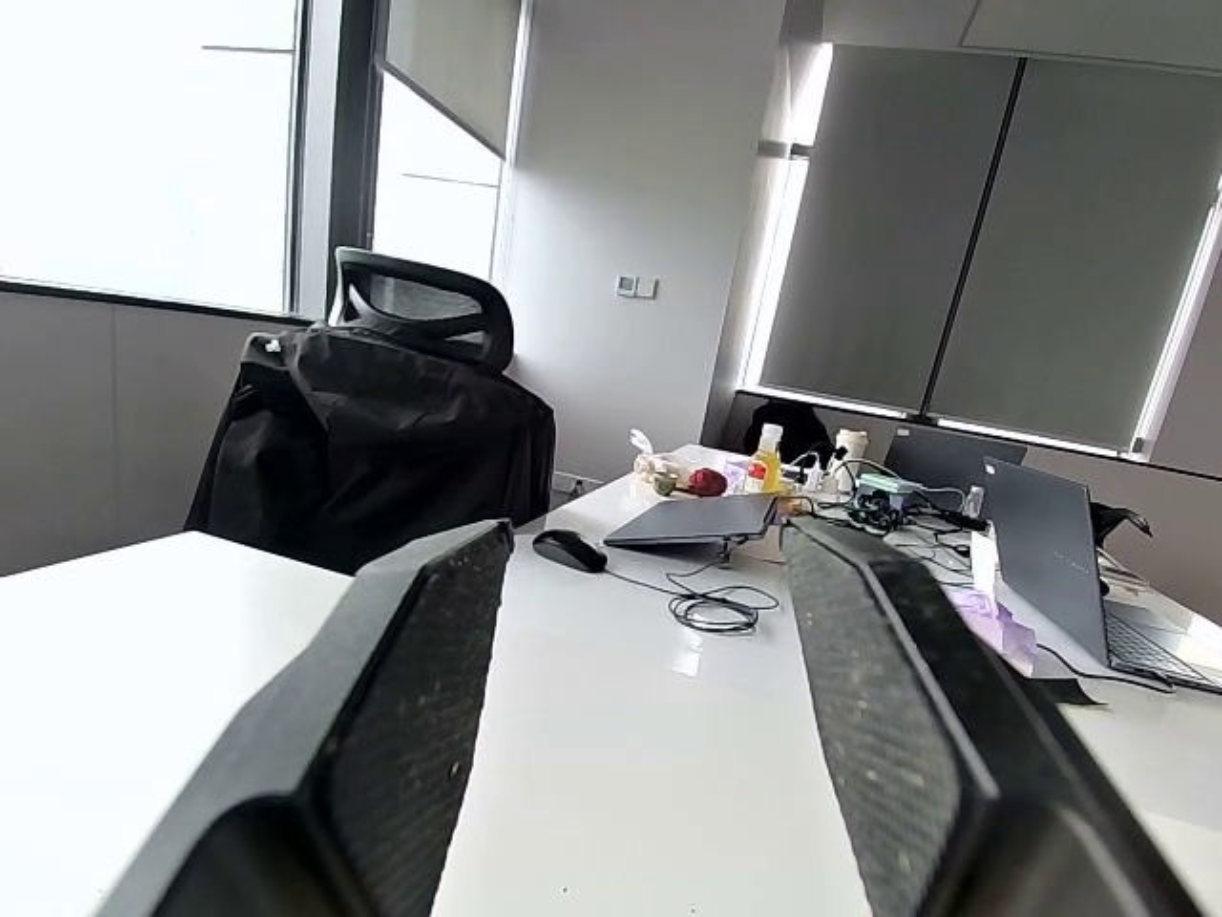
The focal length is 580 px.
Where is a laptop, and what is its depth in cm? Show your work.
Position in the image: (1062, 564)
Endpoints: (993, 458), (1142, 676)
Apparent size = √((1142 − 993)² + (676 − 458)²) = 264 px
Physical size ≈ 37.6 cm
Distance from the camera = focal length × physical size ÷ apparent size = 580 × 37.6 ÷ 264 = 82.6 cm
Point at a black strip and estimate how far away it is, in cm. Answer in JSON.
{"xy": [20, 287], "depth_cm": 90.3}
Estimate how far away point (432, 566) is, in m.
0.074
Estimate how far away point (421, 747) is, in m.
0.068
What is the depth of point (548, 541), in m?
0.753
